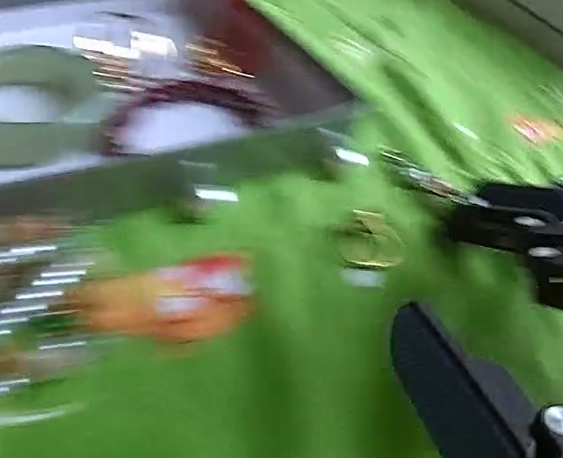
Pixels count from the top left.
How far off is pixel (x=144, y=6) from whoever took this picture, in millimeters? It's roughly 324 mm from the lens.
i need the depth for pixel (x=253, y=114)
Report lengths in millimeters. Depth: 264 mm.
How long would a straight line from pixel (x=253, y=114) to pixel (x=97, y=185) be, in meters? About 0.099 m.
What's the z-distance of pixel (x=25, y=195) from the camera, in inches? It's 6.9 in away.
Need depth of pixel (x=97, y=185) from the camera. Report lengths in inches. I'd say 7.5 in.
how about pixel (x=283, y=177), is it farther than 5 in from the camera yes
